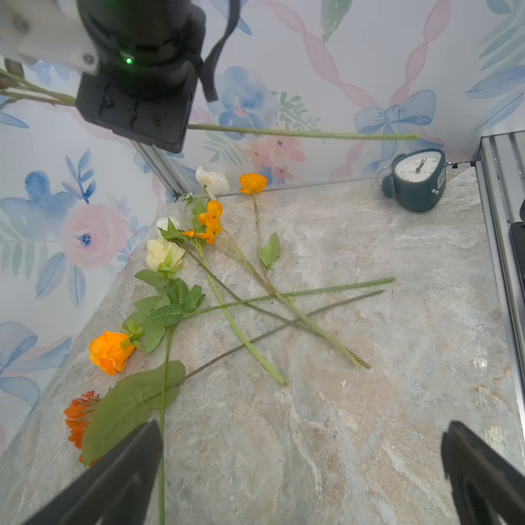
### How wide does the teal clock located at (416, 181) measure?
About 96 mm across.

